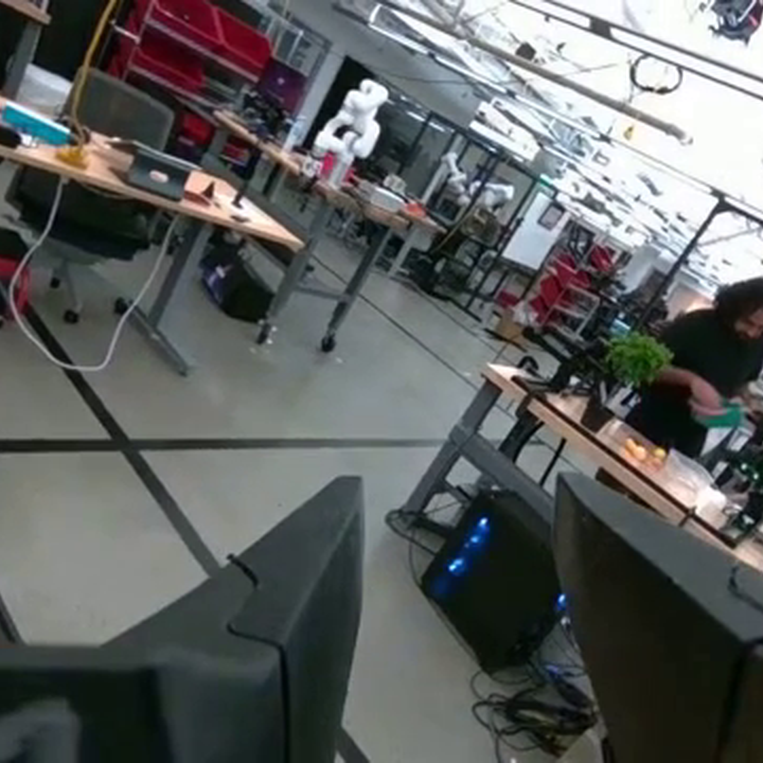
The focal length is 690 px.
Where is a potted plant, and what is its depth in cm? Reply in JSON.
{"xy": [634, 359], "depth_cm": 265.7}
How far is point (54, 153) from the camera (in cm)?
236.7
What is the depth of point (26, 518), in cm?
194.2
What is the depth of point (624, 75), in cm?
516.7
